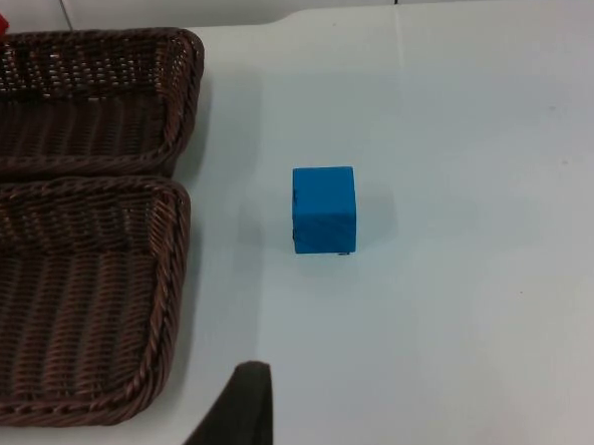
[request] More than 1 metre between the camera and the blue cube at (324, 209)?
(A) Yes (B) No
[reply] (B) No
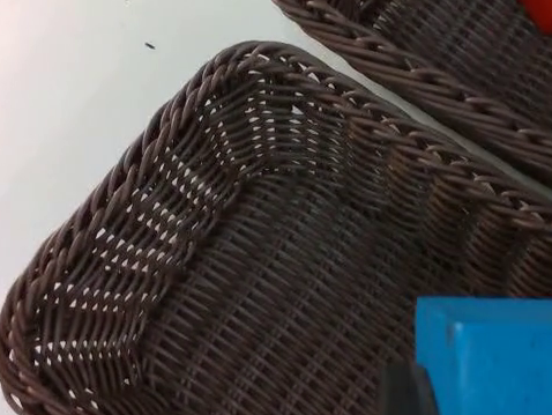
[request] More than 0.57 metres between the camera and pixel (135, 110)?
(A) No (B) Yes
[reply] (A) No
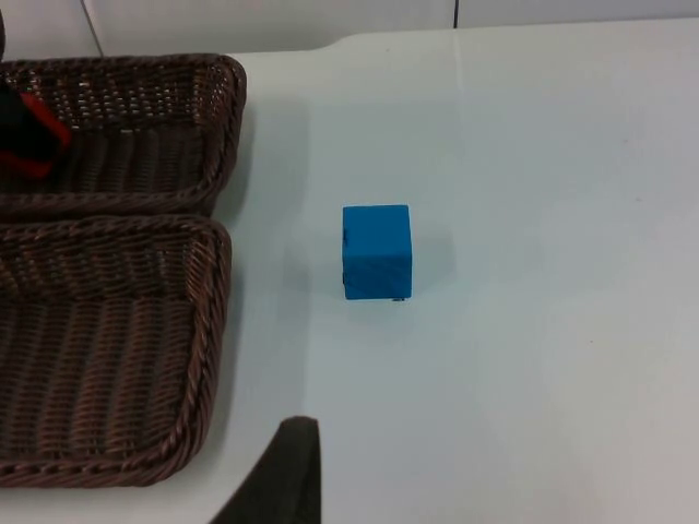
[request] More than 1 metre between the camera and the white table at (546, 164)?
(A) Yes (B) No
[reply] (B) No
